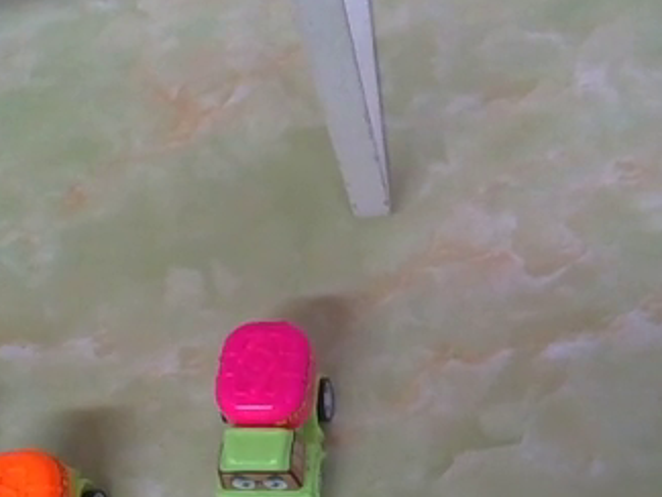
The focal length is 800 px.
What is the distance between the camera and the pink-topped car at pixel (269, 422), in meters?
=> 0.211 meters
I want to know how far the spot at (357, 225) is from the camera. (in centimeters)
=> 26.7 centimeters
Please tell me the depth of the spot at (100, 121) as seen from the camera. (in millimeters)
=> 304 millimeters
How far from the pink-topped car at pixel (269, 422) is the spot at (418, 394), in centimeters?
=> 5.0 centimeters
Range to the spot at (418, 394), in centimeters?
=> 23.8 centimeters
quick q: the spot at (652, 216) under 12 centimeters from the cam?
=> no
